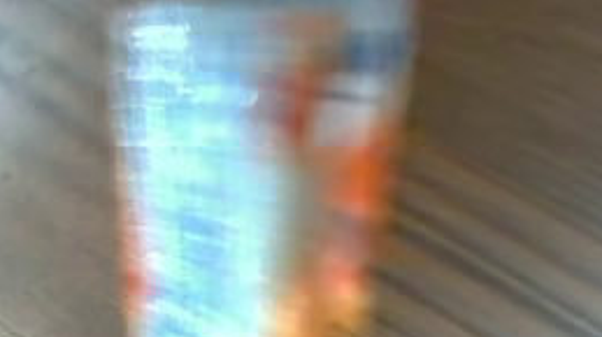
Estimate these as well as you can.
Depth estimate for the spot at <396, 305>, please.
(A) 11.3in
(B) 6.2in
(B) 6.2in
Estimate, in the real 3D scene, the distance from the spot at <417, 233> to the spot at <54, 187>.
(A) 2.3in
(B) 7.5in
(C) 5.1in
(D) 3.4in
(D) 3.4in
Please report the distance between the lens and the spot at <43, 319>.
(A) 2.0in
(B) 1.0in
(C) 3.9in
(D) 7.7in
(D) 7.7in
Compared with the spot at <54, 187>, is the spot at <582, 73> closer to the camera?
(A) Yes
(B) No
(A) Yes
